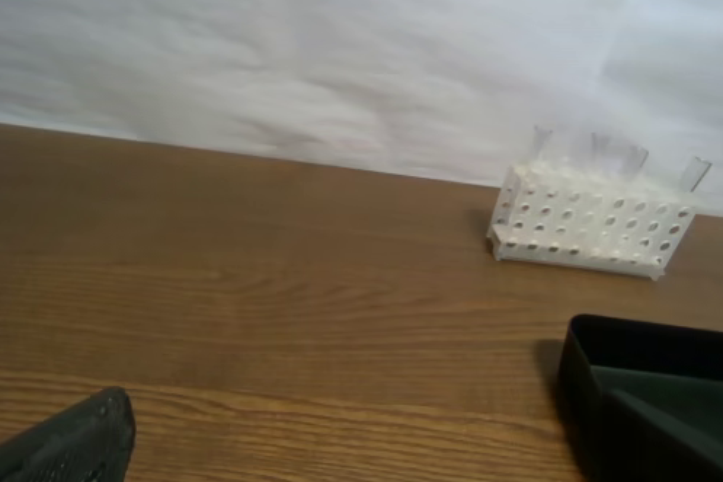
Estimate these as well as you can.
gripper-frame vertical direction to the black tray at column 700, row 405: Down.
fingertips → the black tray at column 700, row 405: 36.1 cm.
